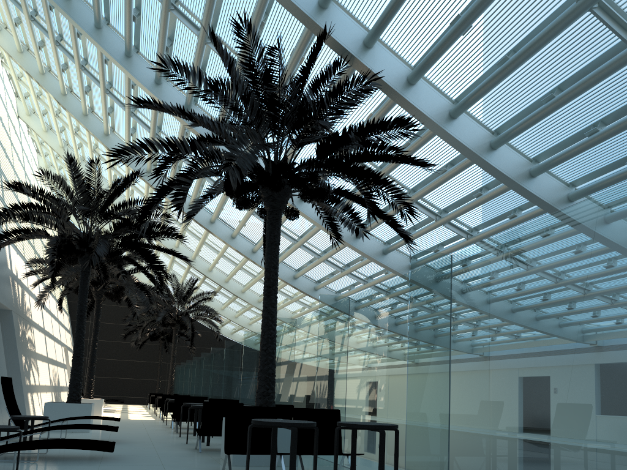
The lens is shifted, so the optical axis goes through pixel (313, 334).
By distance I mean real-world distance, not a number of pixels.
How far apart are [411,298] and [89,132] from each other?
703 inches

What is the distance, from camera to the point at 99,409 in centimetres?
1798

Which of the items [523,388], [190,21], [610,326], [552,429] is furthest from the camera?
[190,21]

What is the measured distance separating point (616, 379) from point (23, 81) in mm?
24759

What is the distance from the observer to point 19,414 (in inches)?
398

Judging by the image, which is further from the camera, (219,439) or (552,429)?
(219,439)

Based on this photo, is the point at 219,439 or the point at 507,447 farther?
the point at 219,439

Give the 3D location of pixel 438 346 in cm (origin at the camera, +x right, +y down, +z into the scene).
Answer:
(133, 13, 567)

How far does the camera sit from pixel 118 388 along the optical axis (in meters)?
36.1

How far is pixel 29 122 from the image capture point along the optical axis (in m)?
24.1

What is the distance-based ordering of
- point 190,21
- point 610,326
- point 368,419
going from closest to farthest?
point 610,326
point 368,419
point 190,21

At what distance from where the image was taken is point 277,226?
877 cm

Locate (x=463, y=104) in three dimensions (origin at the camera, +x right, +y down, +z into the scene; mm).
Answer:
(2556, -3929, 9116)

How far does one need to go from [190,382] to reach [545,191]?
2061 centimetres

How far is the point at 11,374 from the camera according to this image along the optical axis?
1576cm

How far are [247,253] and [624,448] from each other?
710 inches

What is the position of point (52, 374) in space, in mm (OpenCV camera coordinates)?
(-11192, 1743, 22933)

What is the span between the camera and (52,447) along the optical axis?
4.96m

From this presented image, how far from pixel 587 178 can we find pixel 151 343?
105 feet

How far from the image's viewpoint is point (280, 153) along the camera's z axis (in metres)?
8.56

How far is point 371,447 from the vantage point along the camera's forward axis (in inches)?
288

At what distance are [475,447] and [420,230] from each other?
9317 millimetres

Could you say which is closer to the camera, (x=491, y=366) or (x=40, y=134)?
(x=491, y=366)
